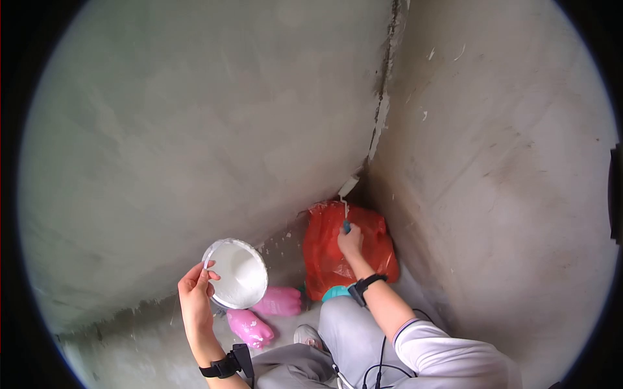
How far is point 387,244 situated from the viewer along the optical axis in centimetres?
72.7

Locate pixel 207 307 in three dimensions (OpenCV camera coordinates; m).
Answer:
(-0.195, 0.192, 0.256)

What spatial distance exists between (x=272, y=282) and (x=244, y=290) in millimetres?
370

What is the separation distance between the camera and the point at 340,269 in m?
0.760

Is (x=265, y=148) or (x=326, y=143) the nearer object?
(x=265, y=148)

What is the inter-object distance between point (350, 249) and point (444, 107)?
42.2 cm

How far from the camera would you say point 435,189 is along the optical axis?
0.445 meters

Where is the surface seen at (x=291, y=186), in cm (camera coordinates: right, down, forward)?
(-9.7, -2.7, 62.9)

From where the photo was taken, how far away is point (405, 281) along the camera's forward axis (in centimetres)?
81.0

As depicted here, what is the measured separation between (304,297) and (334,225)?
13.34 inches

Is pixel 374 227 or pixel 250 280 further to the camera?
pixel 374 227

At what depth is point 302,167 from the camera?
1.905 ft

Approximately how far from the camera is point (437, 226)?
49.8 cm

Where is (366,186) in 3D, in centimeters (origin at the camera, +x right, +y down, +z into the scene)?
(18.8, -3.3, 82.5)

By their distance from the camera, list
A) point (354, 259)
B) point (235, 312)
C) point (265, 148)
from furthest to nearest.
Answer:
1. point (235, 312)
2. point (354, 259)
3. point (265, 148)

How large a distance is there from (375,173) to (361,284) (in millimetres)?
404

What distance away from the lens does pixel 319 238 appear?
2.559 feet

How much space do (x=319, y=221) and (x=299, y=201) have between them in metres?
0.116

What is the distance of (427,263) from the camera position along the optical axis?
629 mm

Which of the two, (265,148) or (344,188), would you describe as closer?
(265,148)

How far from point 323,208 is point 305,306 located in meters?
0.429

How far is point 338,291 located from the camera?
2.214ft

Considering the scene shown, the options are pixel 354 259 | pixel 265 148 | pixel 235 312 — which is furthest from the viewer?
pixel 235 312
